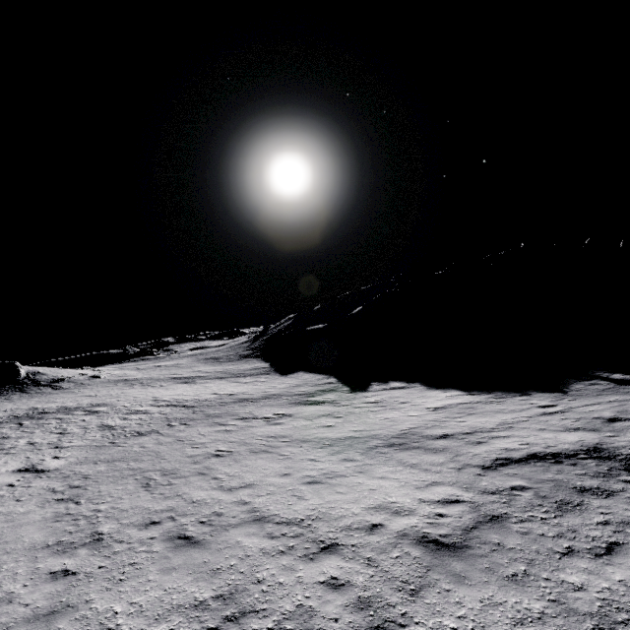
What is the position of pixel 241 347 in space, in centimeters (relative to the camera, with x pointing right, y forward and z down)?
(-1614, 6931, 726)

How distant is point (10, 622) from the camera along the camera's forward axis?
5.65m

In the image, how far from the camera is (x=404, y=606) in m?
5.50

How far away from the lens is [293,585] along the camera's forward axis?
6.12 metres

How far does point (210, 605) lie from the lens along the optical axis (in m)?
5.76

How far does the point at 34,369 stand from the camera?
40531mm

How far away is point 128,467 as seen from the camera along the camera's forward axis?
12.5 metres

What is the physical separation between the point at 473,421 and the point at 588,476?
5339 millimetres

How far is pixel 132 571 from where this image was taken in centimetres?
673

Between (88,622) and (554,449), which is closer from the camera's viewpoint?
(88,622)

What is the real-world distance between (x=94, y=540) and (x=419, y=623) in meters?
7.71

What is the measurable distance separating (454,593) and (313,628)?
2.60m

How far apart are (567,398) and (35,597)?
19833 mm

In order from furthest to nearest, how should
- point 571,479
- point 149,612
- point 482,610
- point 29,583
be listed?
1. point 571,479
2. point 29,583
3. point 149,612
4. point 482,610

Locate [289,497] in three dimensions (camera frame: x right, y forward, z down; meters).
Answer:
(-0.75, 9.44, 5.47)

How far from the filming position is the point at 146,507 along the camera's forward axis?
9.32 metres

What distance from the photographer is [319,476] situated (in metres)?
10.7

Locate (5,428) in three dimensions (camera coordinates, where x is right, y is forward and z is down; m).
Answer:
(-19.16, 19.50, 7.04)

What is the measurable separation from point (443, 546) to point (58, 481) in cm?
1300

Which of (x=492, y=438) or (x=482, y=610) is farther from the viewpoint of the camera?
(x=492, y=438)

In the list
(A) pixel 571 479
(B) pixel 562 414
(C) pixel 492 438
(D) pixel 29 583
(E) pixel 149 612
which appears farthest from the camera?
(B) pixel 562 414

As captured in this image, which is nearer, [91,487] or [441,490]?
[441,490]

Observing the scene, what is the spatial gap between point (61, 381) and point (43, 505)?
3518 centimetres
